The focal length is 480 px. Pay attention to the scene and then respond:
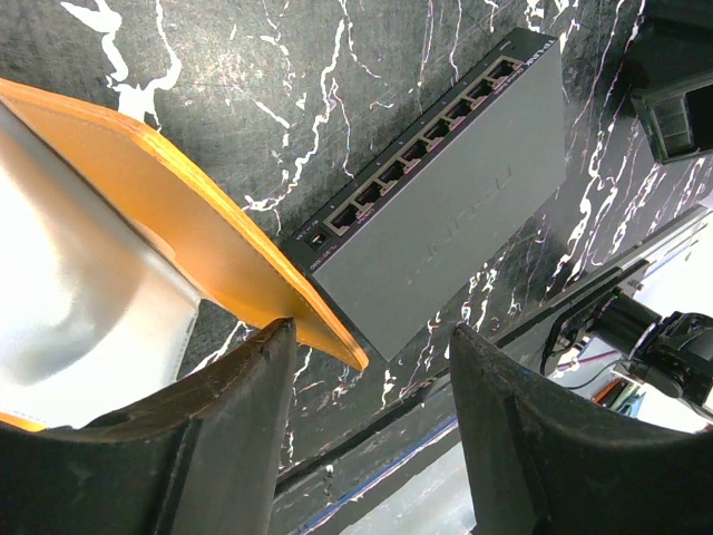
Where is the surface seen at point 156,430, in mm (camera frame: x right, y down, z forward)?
(-28, 23, 67)

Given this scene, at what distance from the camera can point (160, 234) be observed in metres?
0.145

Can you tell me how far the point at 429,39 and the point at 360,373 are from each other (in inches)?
7.88

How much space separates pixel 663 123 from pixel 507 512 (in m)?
0.344

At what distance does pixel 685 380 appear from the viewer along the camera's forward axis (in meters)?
0.476

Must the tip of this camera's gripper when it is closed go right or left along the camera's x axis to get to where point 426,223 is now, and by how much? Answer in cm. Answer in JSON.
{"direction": "right", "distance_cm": 2.9}

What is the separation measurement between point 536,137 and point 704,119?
0.641 ft

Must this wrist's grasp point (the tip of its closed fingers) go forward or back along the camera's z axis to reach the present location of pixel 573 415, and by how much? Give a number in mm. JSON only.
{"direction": "back", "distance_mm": 75}

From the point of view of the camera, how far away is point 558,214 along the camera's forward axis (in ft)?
1.229

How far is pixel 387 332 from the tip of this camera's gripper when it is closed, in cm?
10.8

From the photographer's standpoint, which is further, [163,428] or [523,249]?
[523,249]

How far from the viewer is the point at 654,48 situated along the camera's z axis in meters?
0.308

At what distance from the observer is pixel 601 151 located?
363 millimetres

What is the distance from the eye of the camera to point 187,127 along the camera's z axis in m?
0.162

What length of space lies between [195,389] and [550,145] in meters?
0.235

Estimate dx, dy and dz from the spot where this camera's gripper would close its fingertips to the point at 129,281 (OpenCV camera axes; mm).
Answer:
(-79, -14, 13)

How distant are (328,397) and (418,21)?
0.707 feet

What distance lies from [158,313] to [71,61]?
83 millimetres

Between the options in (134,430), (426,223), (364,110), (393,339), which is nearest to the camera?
(134,430)

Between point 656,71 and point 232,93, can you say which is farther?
point 656,71

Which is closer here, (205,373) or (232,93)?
(205,373)

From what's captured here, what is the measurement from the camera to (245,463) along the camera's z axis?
9.6cm

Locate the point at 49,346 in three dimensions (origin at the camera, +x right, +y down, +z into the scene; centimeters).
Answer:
(-9.4, 2.4, 15.1)

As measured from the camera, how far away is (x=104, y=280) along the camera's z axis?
156mm

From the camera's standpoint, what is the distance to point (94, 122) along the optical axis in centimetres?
10.6

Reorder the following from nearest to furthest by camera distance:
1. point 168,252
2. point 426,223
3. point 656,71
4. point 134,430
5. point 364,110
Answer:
point 134,430 < point 168,252 < point 364,110 < point 426,223 < point 656,71

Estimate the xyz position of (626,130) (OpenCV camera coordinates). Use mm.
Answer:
(216, -109, 375)
